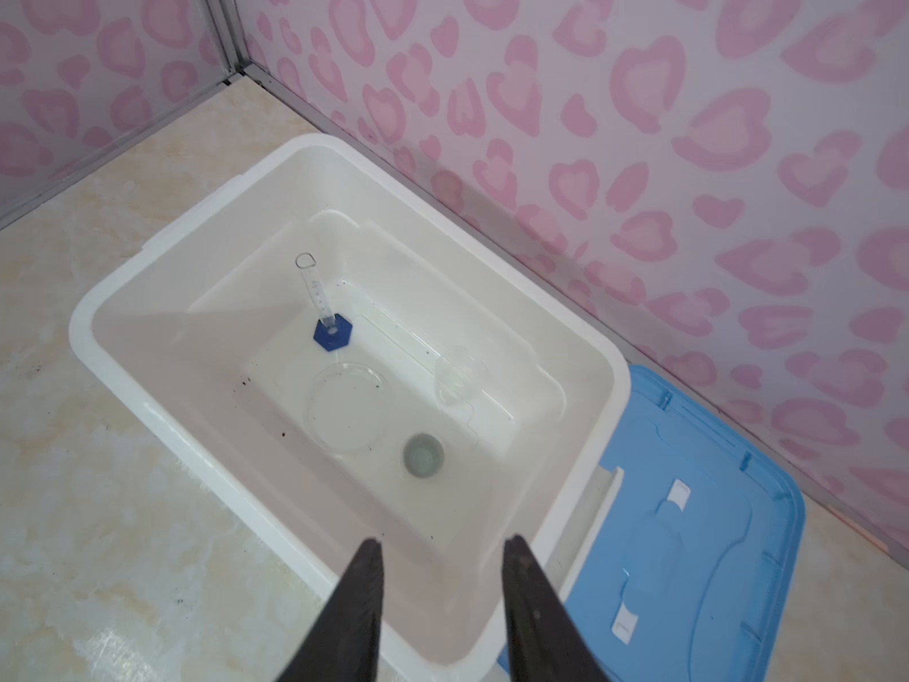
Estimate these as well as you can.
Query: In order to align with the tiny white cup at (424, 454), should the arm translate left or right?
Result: left
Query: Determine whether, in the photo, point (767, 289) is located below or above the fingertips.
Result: above
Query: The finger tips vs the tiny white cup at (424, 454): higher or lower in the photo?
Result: lower
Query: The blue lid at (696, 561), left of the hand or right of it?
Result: right
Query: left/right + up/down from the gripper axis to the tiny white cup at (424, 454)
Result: left by 1.3 centimetres, then down by 19.3 centimetres
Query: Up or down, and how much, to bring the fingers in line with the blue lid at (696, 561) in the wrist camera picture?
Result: down by 28.2 centimetres
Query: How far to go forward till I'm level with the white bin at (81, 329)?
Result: about 15.9 centimetres
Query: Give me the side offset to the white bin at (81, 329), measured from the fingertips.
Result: left by 22.4 centimetres
